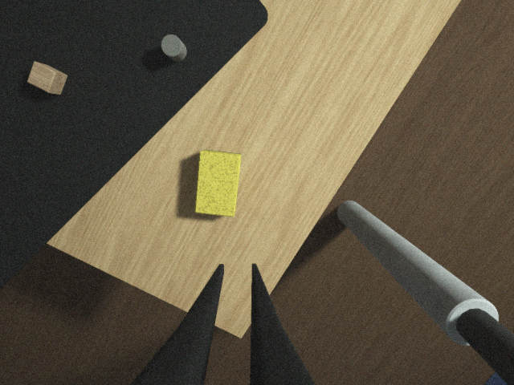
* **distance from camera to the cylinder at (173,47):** 16 inches
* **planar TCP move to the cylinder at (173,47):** Left 4 inches / up 6 inches
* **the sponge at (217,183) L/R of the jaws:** Left
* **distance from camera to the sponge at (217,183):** 17 inches
